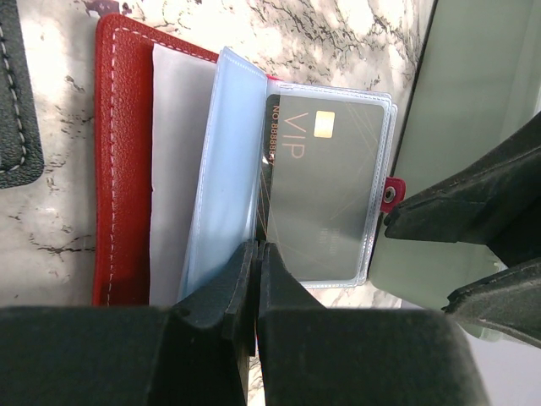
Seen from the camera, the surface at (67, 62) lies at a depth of 78 mm.
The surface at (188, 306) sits 76 mm from the camera.
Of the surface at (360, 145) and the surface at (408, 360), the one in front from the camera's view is the surface at (408, 360).
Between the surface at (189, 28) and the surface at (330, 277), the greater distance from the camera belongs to the surface at (330, 277).
